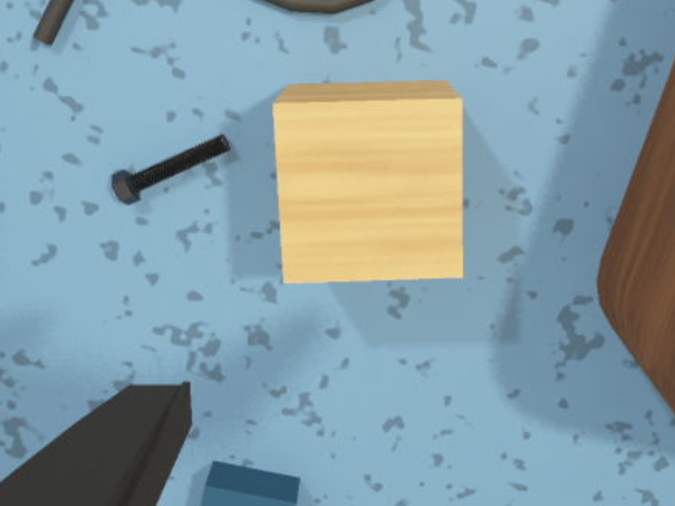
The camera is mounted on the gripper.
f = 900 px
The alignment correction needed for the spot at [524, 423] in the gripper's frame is 3.8 cm to the right and 8.8 cm down.
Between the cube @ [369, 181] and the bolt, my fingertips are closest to the cube.
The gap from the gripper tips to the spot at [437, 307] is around 17.0 cm.
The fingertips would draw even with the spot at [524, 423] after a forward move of 16.5 cm.
